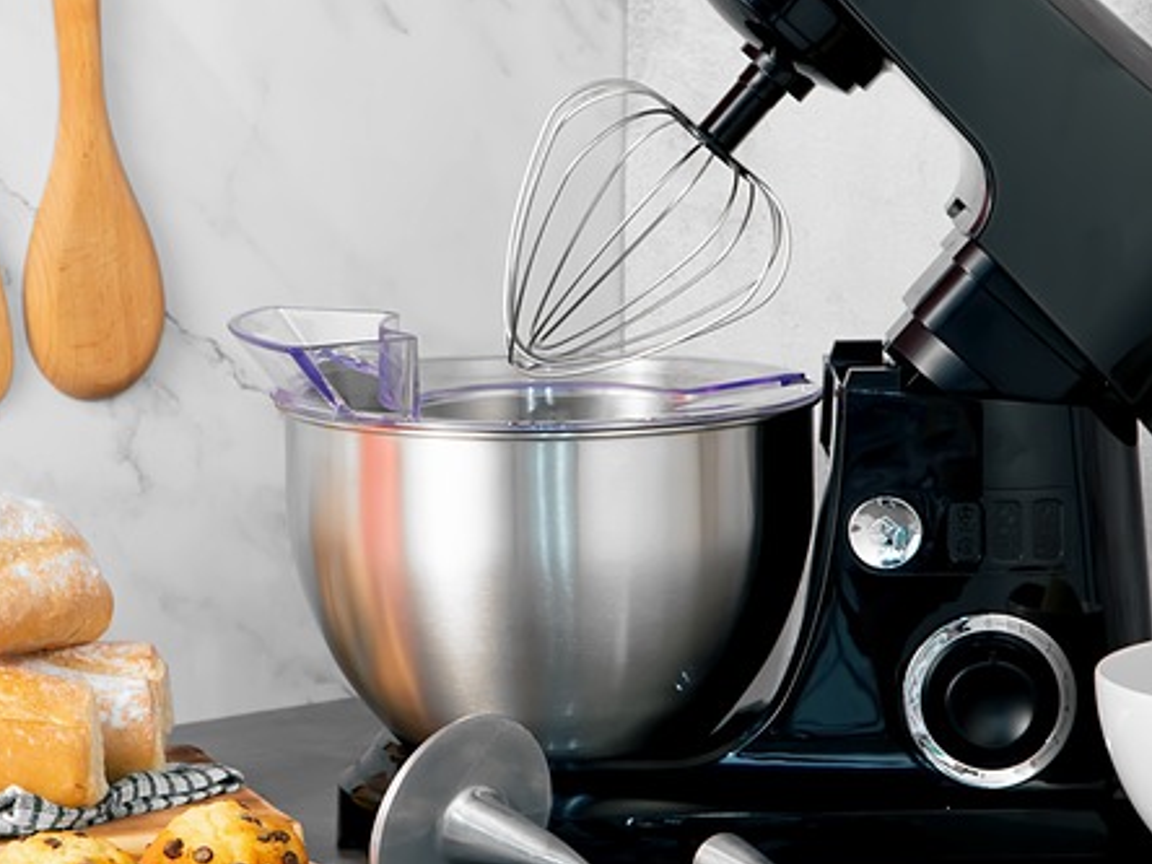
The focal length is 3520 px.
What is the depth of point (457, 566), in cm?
145.6
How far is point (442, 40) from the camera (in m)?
1.85
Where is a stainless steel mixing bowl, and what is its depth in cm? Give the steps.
Location: (559, 546)
Edge pixels: (299, 561), (808, 530)
Span in pixels = sqrt((808 - 299)^2 + (561 - 530)^2) = 510 px
Real span ≈ 21.3 cm
Distance from the camera = focal length * real span / span in pixels = 3520 * 21.3 / 510 = 147.0 cm
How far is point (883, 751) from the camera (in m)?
1.46
